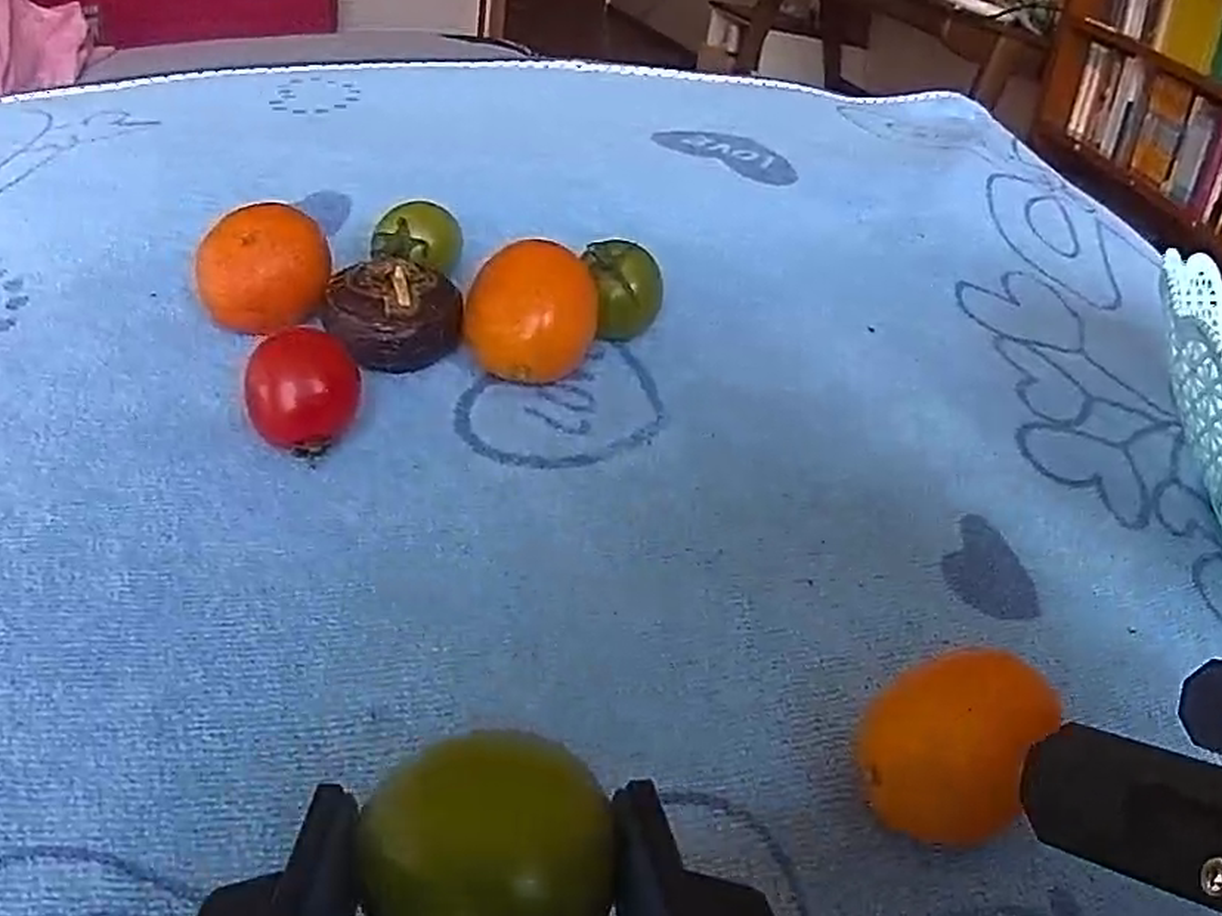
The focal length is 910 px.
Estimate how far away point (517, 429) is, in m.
0.235
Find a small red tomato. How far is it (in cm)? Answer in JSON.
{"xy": [300, 377], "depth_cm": 20.7}
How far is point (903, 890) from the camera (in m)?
0.153
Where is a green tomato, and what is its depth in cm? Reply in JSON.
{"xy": [628, 278], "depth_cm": 25.3}
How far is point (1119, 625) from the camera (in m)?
0.205
